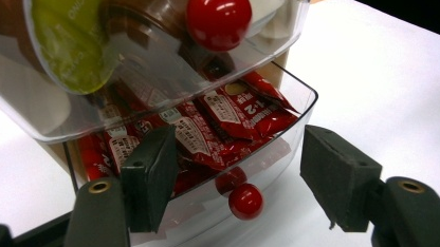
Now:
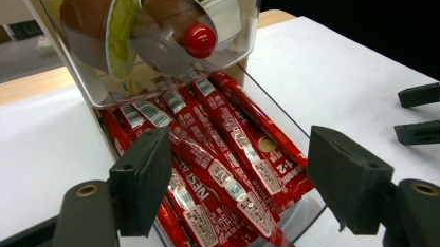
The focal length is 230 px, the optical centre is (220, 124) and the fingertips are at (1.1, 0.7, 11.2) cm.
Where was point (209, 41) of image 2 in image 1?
[240, 16]
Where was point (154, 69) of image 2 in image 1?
[140, 72]
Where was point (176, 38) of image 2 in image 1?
[175, 14]
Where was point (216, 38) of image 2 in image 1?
[251, 10]
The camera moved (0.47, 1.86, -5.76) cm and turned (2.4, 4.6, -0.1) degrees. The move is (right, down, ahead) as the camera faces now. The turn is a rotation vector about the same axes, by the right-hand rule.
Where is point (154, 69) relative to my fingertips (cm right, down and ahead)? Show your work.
Same point in image 1: (140, 72)
Lens distortion: small
With the camera's turn undone = (140, 72) rotated by (-2.4, -4.6, 0.1) degrees = (120, 80)
Shift in x = 120 - 154 = -34 px
Pixels from centre = 120 - 220 = -100 px
Depth = (focal length · move right - pixels from centre · move ahead) / shift = (230 · 0.47 - (-100) · (-5.76)) / (-34) = (108.1 - 576) / (-34) = -467.9 / (-34) = 13.8 cm
Right of the camera = (x - centre x) · depth / focal length = (154 - 220) · 13.8 / 230 = -4.0 cm
Down from the camera = (y - centre y) · depth / focal length = (69 - 124) · 13.8 / 230 = -3.3 cm
Offset = (right, down, depth) - fingertips = (-4.0, -3.3, 13.8) - (1.1, 0.7, 11.2) = (-5.1, -4.0, 2.6) cm
Between the fingers? no
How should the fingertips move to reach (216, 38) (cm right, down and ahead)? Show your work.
Same point in image 1: (251, 10)
Lens distortion: small
With the camera's turn undone = (251, 10) rotated by (-2.4, -4.6, 0.1) degrees = (232, 23)
Shift in x = 232 - 216 = 16 px
Pixels from centre = 232 - 220 = 12 px
Depth = (focal length · move right - pixels from centre · move ahead) / shift = (230 · 0.47 - 12 · (-5.76)) / 16 = (108.1 - (-69.12)) / 16 = 177.22 / 16 = 11.1 cm
Right of the camera = (x - centre x) · depth / focal length = (216 - 220) · 11.1 / 230 = -0.2 cm
Down from the camera = (y - centre y) · depth / focal length = (38 - 124) · 11.1 / 230 = -4.2 cm
Offset = (right, down, depth) - fingertips = (-0.2, -4.2, 11.1) - (1.1, 0.7, 11.2) = (-1.3, -4.9, -0.1) cm
Between the fingers? no
